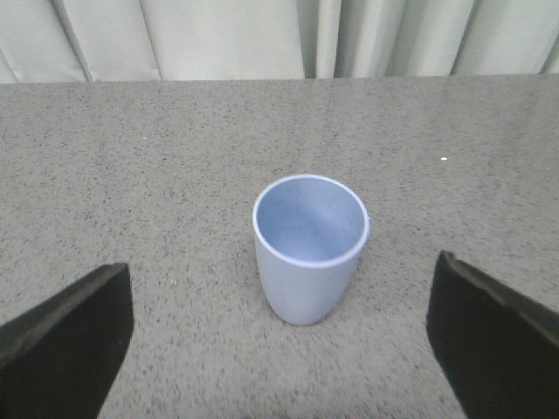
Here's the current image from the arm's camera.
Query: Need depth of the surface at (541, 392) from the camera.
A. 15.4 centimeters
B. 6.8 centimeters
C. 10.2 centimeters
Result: B. 6.8 centimeters
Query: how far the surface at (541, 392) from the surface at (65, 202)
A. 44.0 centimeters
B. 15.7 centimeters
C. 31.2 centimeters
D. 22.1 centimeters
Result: A. 44.0 centimeters
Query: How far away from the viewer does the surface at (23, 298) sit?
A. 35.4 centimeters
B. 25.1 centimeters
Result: A. 35.4 centimeters
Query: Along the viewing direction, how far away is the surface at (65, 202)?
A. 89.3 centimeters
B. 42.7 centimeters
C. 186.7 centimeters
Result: B. 42.7 centimeters
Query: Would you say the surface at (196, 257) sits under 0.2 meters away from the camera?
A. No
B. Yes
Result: A. No
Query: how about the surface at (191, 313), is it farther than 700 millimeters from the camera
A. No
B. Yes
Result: A. No
